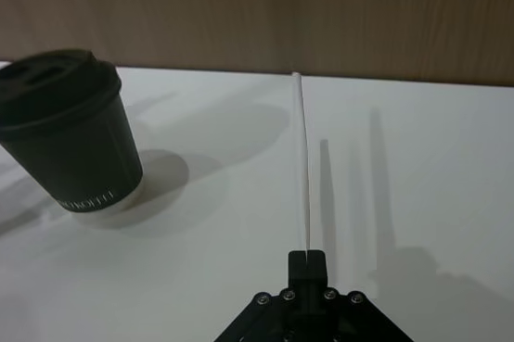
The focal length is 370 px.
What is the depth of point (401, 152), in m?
0.299
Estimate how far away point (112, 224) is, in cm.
27.7
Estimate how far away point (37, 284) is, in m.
0.248
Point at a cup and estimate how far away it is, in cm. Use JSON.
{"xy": [53, 105], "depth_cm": 21.2}
